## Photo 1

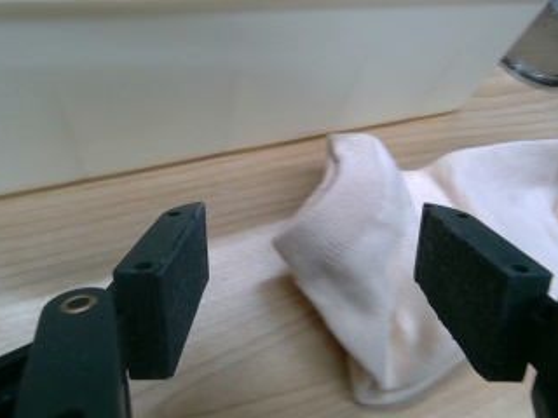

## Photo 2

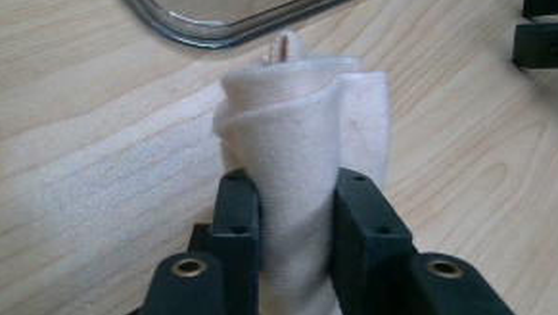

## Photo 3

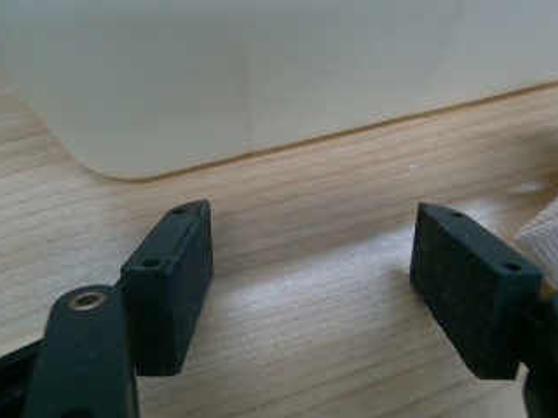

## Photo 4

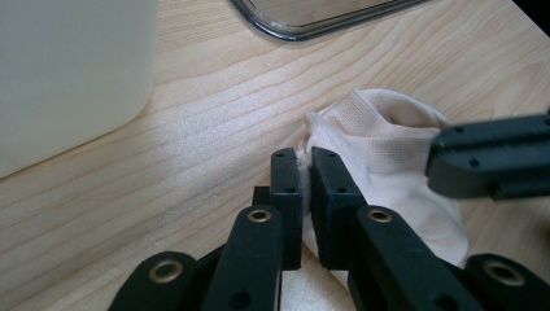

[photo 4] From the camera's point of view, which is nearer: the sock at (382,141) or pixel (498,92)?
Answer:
The sock at (382,141).
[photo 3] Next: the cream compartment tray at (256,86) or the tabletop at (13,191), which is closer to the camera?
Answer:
The cream compartment tray.
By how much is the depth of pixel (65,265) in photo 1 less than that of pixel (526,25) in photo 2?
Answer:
103 mm.
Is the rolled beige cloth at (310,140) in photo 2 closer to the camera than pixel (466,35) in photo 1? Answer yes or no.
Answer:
Yes.
